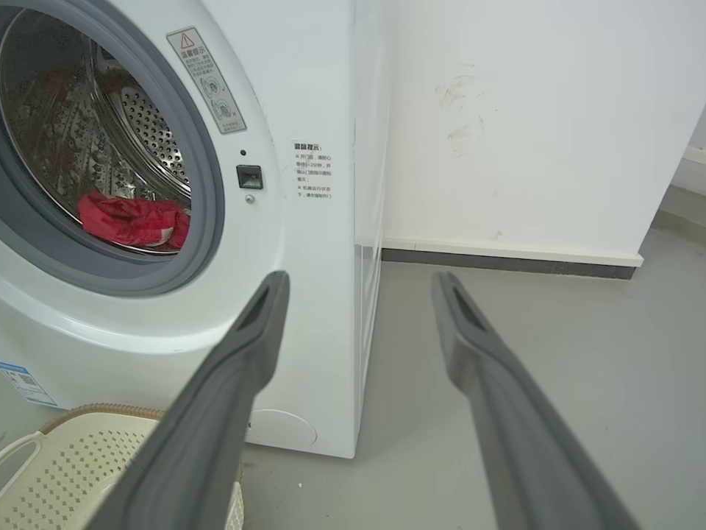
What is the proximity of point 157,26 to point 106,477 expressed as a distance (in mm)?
640

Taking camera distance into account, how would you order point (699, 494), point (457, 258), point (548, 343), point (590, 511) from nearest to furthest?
point (590, 511), point (699, 494), point (548, 343), point (457, 258)

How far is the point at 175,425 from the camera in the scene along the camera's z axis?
0.215 ft

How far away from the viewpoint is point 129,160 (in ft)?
2.416

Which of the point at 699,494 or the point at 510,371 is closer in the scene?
the point at 510,371

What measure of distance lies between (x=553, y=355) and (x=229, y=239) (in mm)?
715

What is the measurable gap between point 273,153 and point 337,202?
70 millimetres

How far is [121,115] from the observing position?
0.730 m

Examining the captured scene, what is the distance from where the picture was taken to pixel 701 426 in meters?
0.628

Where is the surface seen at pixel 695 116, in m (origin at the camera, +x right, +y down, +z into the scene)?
(0.714, -0.309, 0.721)

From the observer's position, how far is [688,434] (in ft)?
2.027

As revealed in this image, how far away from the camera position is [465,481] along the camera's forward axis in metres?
0.574

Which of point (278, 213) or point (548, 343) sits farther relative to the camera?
point (548, 343)

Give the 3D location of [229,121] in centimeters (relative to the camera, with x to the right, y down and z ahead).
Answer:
(-10.6, -12.4, 30.9)

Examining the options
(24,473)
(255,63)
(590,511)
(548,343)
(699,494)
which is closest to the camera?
(590,511)

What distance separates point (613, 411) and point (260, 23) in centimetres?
81.4

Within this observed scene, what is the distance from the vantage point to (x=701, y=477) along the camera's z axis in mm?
559

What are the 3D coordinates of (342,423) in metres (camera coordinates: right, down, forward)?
(-0.016, 0.225, 0.521)

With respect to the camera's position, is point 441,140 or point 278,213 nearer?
point 278,213

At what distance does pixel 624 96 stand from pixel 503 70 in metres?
0.259

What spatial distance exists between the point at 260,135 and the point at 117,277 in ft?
0.936

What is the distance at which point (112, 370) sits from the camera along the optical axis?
0.530m

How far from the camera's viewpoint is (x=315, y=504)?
55.0 cm
